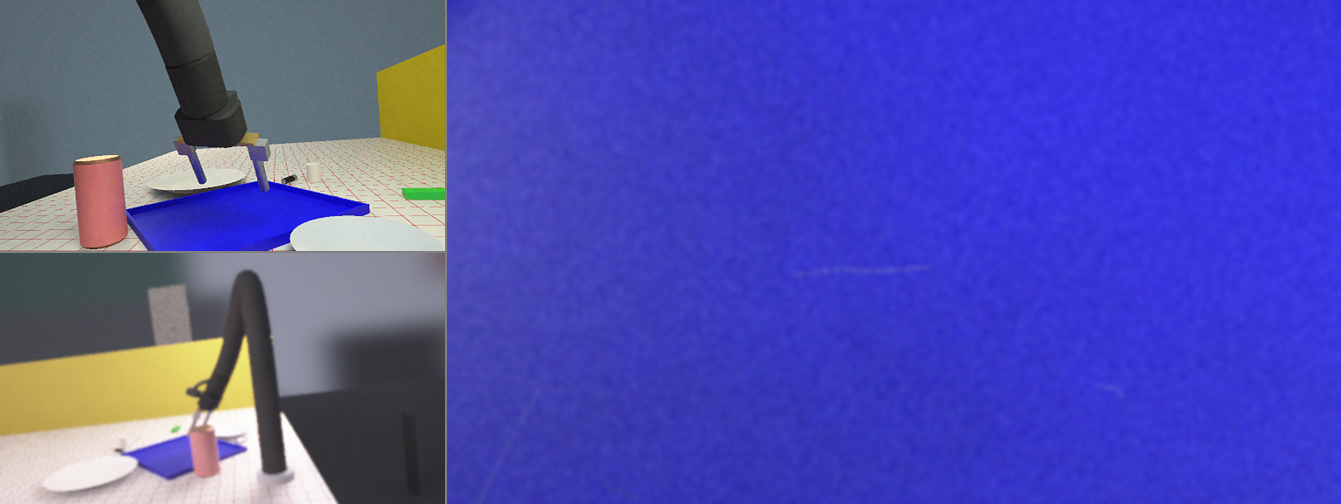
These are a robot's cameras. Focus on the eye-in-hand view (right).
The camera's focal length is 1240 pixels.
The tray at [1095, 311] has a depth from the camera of 180 mm.
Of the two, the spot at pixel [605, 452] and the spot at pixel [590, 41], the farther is the spot at pixel [590, 41].
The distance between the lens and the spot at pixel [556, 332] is 196 mm.
